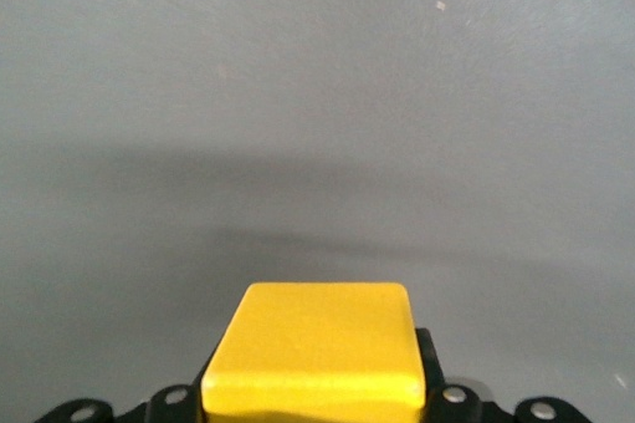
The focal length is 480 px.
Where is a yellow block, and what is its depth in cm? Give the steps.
Location: (313, 383)
Opposite edges: (201, 385), (424, 385)
Size in the image = 424 − 201 = 223 px
True size ≈ 4.9 cm
Distance = focal length × true size ÷ size in the image = 480 × 4.9 ÷ 223 = 10.5 cm
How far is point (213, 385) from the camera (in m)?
0.105
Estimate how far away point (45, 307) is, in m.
0.321
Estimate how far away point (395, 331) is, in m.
0.120
